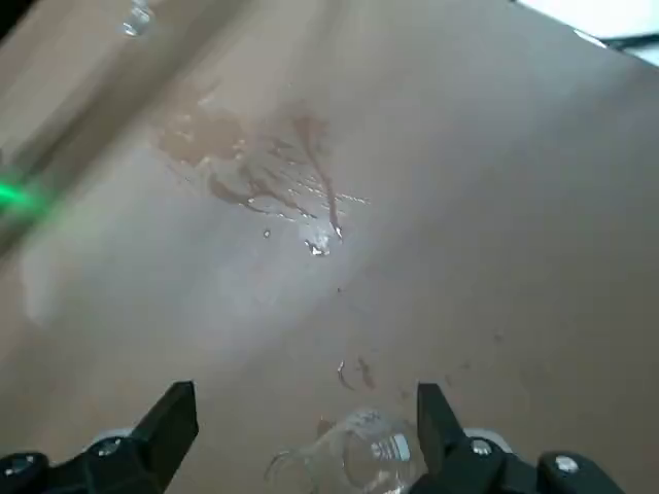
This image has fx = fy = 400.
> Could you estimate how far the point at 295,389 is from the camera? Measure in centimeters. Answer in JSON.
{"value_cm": 41.6}
